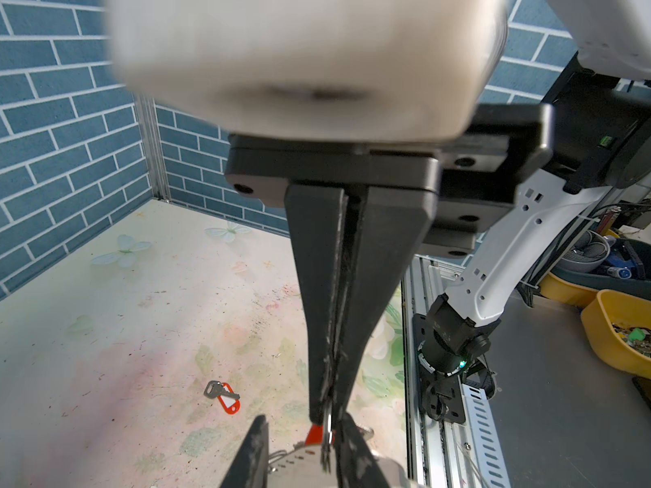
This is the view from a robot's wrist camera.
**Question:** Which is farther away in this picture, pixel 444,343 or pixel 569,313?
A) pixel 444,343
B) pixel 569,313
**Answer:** B

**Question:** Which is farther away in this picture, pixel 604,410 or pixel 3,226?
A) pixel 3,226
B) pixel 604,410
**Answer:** B

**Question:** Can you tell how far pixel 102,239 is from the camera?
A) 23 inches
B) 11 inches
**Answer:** A

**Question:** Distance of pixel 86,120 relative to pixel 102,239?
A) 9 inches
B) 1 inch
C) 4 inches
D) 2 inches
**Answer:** A

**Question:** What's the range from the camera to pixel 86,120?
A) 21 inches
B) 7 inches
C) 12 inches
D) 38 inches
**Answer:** A

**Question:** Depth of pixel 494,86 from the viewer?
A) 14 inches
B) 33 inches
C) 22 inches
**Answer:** C

